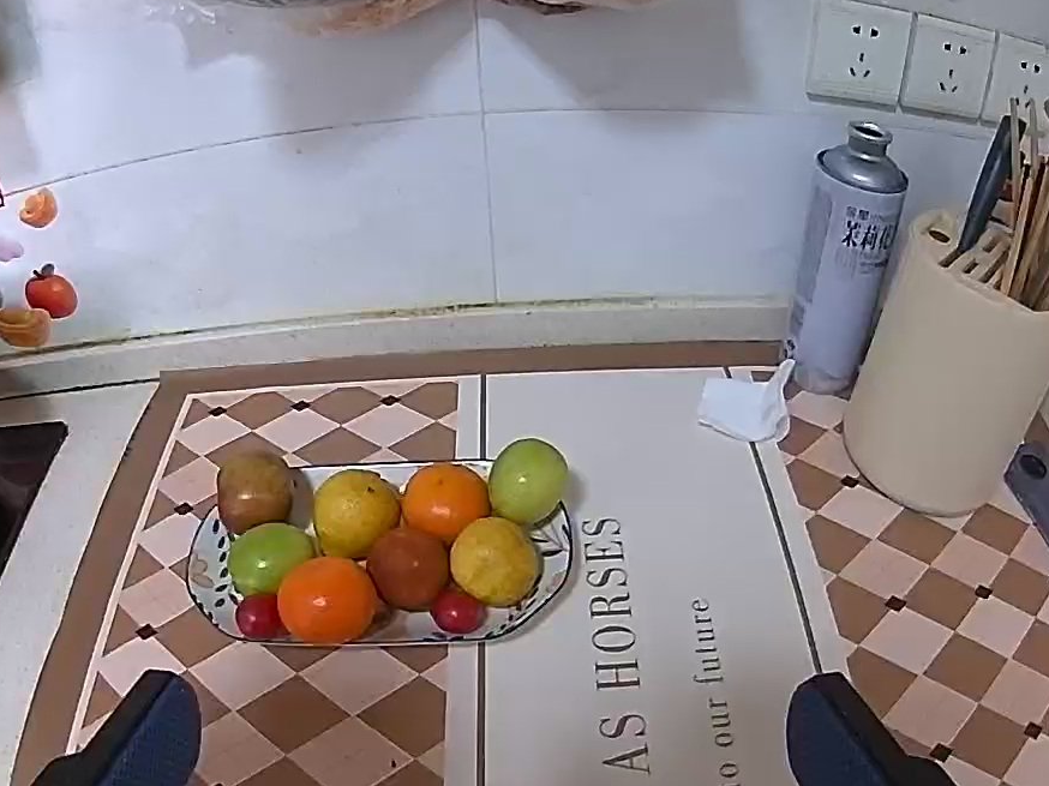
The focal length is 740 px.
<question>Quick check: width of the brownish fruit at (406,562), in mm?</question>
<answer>Something like 50 mm.</answer>
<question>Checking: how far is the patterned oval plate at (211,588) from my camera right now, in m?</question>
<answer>I'd estimate 0.503 m.</answer>
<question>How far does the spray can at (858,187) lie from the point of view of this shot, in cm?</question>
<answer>It's about 49.0 cm away.</answer>
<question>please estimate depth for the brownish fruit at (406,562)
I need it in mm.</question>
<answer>Around 464 mm.</answer>
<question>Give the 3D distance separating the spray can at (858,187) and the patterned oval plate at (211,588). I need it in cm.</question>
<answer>Roughly 57.0 cm.</answer>
